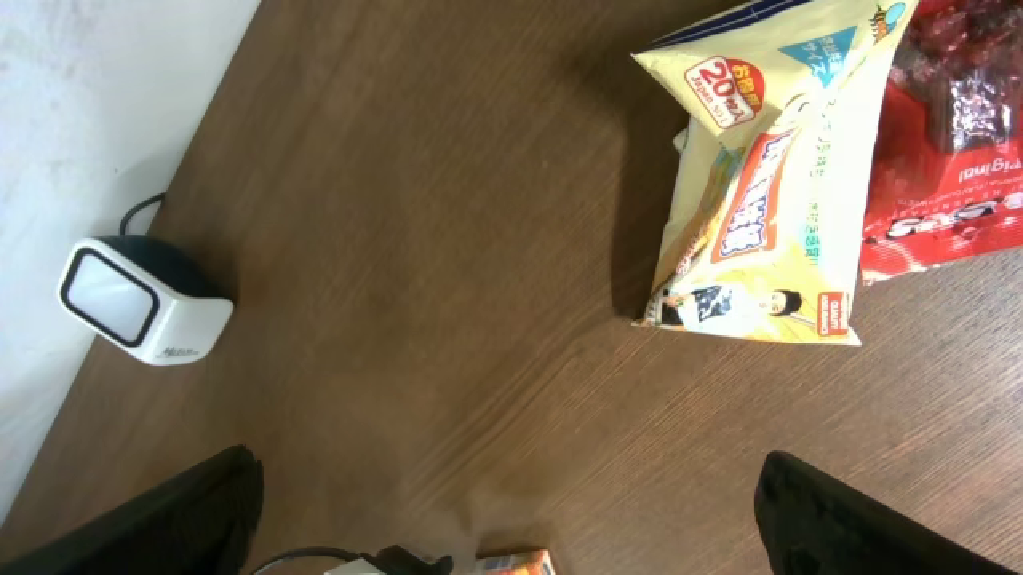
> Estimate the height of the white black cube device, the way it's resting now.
It's 8.8 cm tall.
